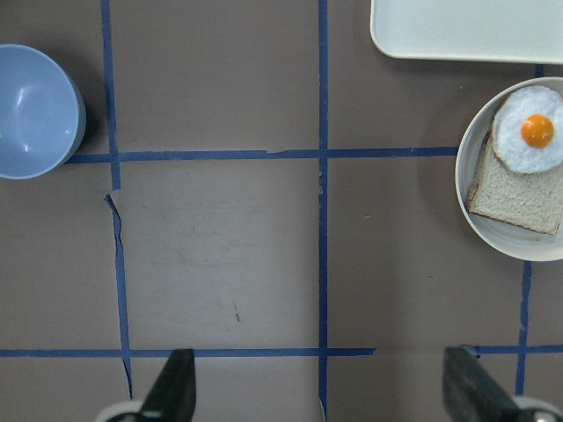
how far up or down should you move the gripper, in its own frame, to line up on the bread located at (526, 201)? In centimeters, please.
up: 3.7cm
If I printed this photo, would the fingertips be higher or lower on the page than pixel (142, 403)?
higher
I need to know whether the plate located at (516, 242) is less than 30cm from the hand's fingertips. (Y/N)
N
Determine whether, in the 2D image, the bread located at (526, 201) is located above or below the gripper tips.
above
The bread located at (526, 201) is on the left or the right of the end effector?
right
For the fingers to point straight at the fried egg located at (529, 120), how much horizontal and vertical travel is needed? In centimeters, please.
right: 24.3cm; up: 12.3cm
